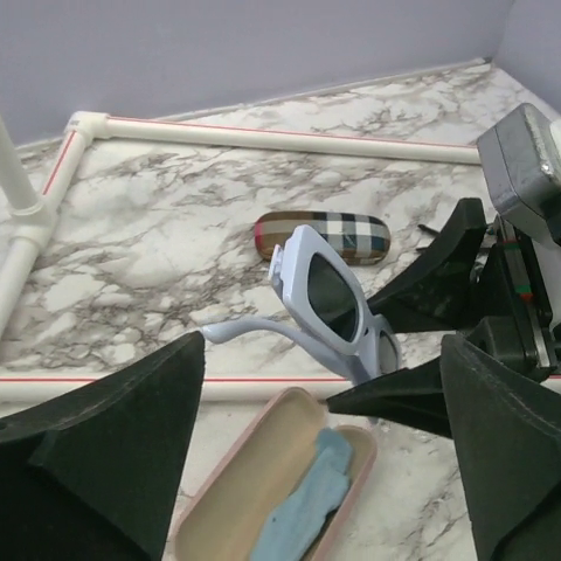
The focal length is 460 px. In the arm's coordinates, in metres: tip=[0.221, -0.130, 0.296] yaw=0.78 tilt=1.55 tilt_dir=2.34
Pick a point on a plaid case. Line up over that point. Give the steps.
Plaid case: at (358, 236)
Where the gripper would land: (291, 519)
Error right in the picture ≈ 0.058 m
Error up in the picture ≈ 0.296 m
Picture right, in the arm's axes = (cos(yaw), sin(yaw)) = (cos(0.78), sin(0.78)) = (0.711, 0.703)
Picture up, in the arm's axes = (-sin(yaw), cos(yaw)) = (-0.703, 0.711)
Move = error right × picture right + error up × picture up = 0.058 × (0.711, 0.703) + 0.296 × (-0.703, 0.711) = (-0.167, 0.251) m
Target = tip + move = (0.221, -0.130) + (-0.167, 0.251) = (0.054, 0.121) m
Length of the move = √((-0.167)² + 0.251²) = 0.301 m
Lined up to begin with (within 0.02 m)? 0.301 ≥ 0.02, so no
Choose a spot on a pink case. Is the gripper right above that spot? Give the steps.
Pink case: at (272, 455)
Where the gripper would land: (291, 519)
Error right in the picture ≈ -0.019 m
Error up in the picture ≈ 0.056 m
Picture right, in the arm's axes = (cos(yaw), sin(yaw)) = (cos(0.78), sin(0.78)) = (0.711, 0.703)
Picture up, in the arm's axes = (-sin(yaw), cos(yaw)) = (-0.703, 0.711)
Move = error right × picture right + error up × picture up = -0.019 × (0.711, 0.703) + 0.056 × (-0.703, 0.711) = (-0.053, 0.026) m
Target = tip + move = (0.221, -0.130) + (-0.053, 0.026) = (0.168, -0.104) m
Length of the move = √((-0.053)² + 0.026²) = 0.059 m
Lined up (within 0.02 m)? 0.059 ≥ 0.02, so no
